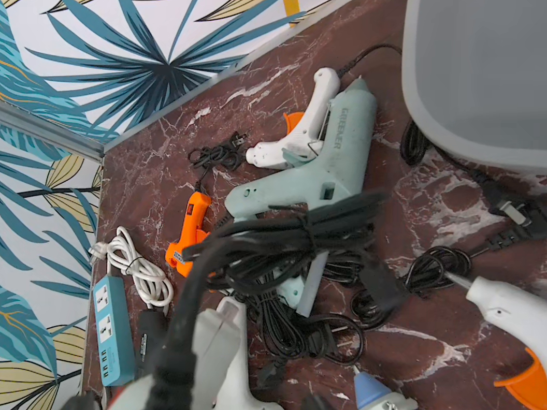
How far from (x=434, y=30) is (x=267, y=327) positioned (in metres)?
0.276

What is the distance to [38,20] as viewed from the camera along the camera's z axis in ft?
1.465

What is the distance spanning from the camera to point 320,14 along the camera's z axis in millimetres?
484

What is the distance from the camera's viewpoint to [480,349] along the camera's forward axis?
311 millimetres

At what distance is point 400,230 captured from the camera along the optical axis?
1.190 feet

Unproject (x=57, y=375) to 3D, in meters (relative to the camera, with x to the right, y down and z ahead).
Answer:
(-0.414, 0.309, 0.593)

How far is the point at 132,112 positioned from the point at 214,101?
212 mm

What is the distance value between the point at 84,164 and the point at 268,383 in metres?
0.626

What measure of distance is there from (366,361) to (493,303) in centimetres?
11.2

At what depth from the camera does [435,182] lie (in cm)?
35.8

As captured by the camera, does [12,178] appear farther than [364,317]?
Yes

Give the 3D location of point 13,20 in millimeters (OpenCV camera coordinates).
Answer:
(-374, -251, 439)

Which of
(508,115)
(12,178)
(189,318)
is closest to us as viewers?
(189,318)

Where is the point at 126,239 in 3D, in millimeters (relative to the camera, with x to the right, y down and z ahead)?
(-251, 55, 554)

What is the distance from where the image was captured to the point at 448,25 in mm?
345

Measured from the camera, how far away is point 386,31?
42.2 cm

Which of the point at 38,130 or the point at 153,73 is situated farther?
the point at 38,130

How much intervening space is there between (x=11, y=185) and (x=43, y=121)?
0.141 m

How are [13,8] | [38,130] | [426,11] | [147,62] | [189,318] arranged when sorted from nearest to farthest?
[189,318], [426,11], [13,8], [147,62], [38,130]

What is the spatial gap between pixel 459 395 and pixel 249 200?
0.781ft

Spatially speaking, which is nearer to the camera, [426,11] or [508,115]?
[426,11]

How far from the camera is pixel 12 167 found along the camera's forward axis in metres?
0.595

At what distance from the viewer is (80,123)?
0.667 metres
